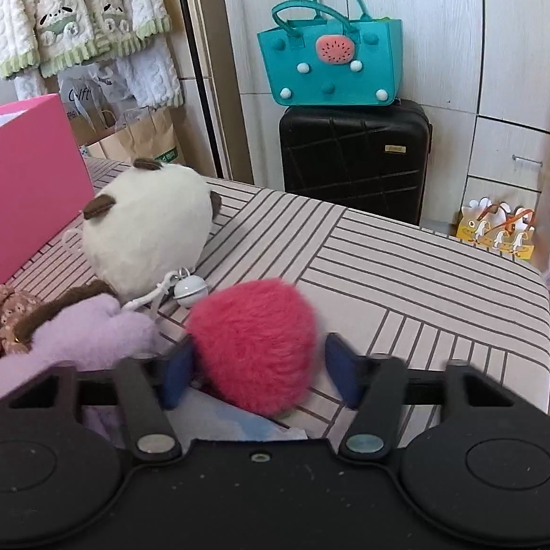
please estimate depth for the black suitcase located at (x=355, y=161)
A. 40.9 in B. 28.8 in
B
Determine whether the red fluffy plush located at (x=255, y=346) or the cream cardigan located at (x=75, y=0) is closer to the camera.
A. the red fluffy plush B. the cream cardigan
A
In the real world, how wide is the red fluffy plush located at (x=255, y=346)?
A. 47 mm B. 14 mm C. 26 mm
A
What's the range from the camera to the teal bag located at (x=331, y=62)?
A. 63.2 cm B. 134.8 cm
A
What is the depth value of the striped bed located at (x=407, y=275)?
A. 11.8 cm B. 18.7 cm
B
